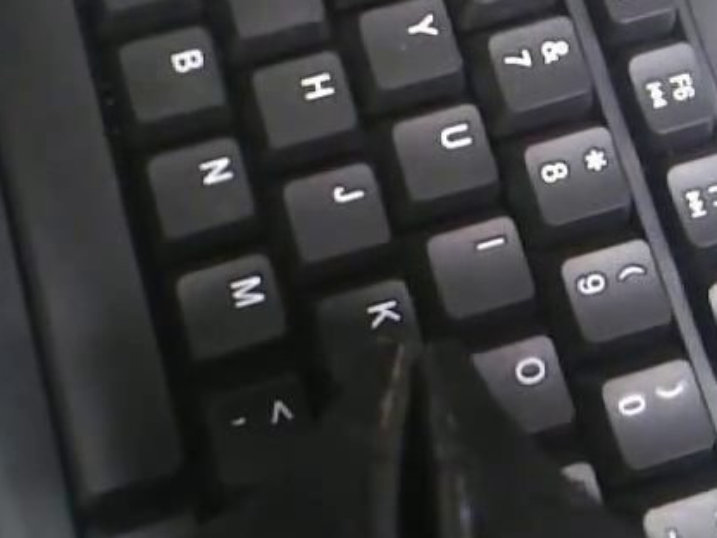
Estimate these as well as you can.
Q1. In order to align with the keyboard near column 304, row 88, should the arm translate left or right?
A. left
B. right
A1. A

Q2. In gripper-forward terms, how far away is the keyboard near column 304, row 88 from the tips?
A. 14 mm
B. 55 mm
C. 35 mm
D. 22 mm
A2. C

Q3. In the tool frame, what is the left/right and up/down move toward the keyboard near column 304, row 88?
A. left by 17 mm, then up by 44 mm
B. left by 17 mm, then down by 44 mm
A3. A

